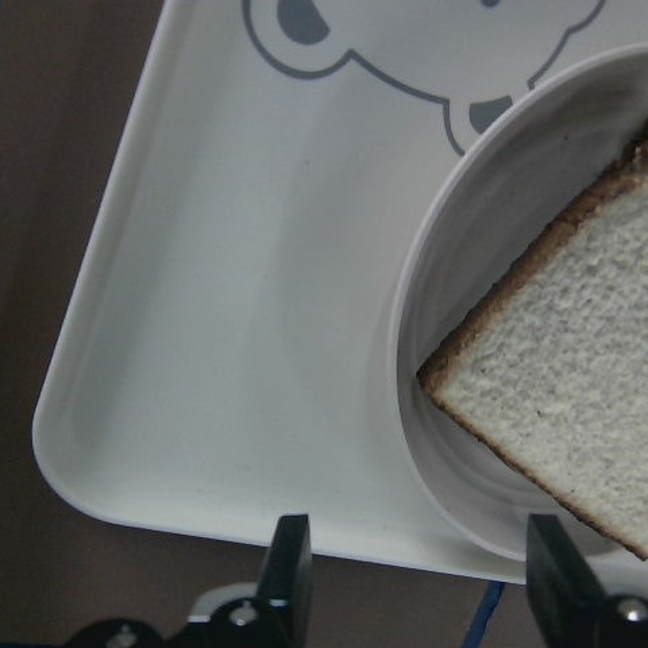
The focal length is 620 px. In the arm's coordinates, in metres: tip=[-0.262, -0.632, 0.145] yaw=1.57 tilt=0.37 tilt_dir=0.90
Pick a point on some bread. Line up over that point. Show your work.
Bread: pixel (627, 357)
Where the gripper would land: (353, 440)
Offset right in the picture ≈ 0.087 m
Offset up in the picture ≈ 0.029 m
Picture right, in the arm's axes = (cos(yaw), sin(yaw)) = (cos(1.57), sin(1.57)) = (0.001, 1.000)
Picture up, in the arm's axes = (-sin(yaw), cos(yaw)) = (-1.000, 0.001)
Move = offset right × picture right + offset up × picture up = 0.087 × (0.001, 1.000) + 0.029 × (-1.000, 0.001) = (-0.029, 0.087) m
Target = tip + move = (-0.262, -0.632) + (-0.029, 0.087) = (-0.291, -0.545) m
Length of the move = √((-0.029)² + 0.087²) = 0.092 m
Already lined up (within 0.02 m)? 0.092 ≥ 0.02, so no
